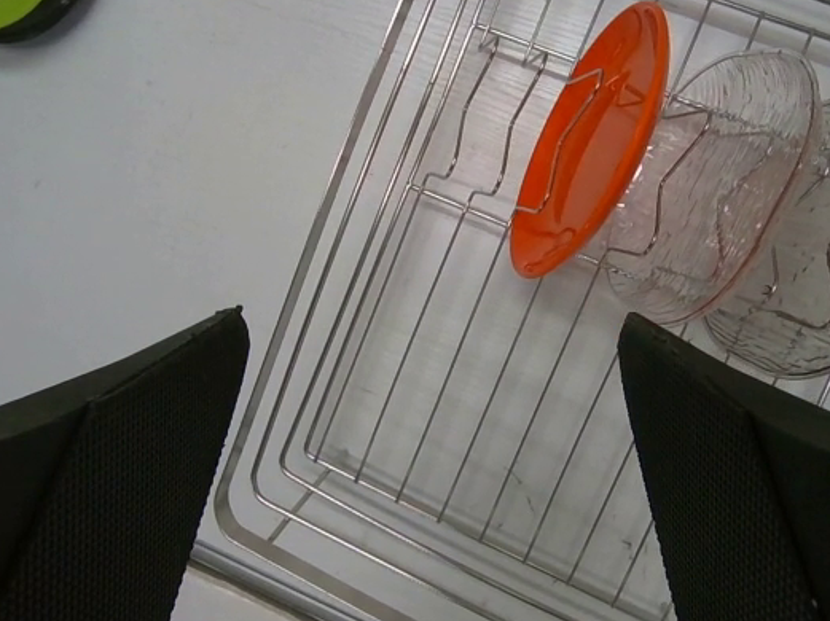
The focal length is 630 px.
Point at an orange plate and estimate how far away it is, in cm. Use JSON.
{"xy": [593, 142], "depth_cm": 29.7}
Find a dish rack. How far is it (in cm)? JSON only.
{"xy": [437, 430], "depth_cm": 42.4}
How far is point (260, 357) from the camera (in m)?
0.447
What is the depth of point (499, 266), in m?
0.412
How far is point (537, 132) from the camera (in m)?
0.405
